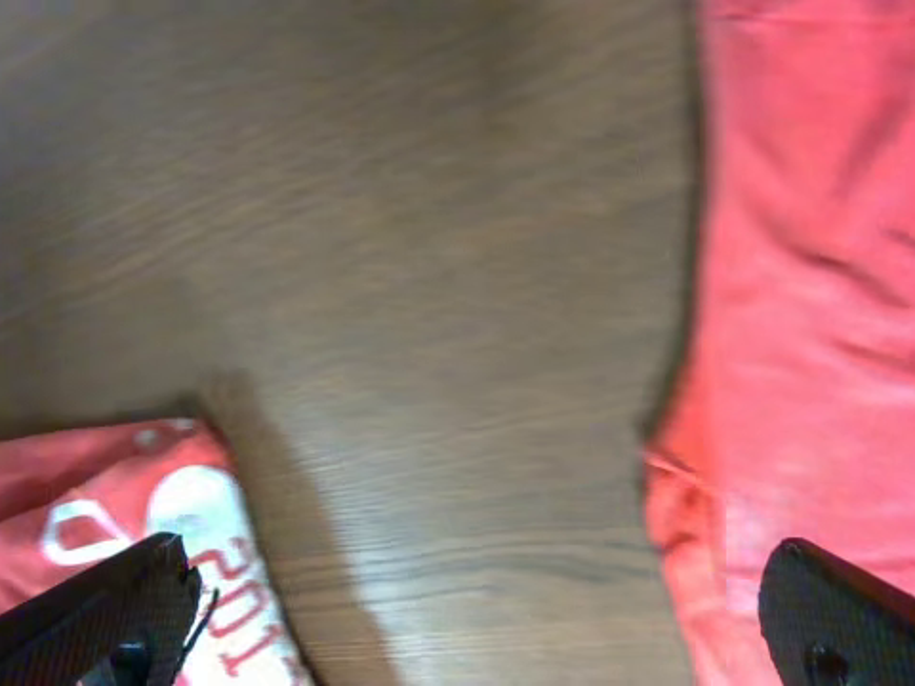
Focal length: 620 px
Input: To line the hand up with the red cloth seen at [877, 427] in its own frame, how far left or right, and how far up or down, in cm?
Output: Right 12.3 cm, down 3.2 cm.
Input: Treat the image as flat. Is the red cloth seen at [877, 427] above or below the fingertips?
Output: Above.
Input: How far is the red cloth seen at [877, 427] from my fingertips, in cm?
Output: 15.6 cm.
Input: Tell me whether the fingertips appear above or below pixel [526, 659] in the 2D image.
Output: Above.
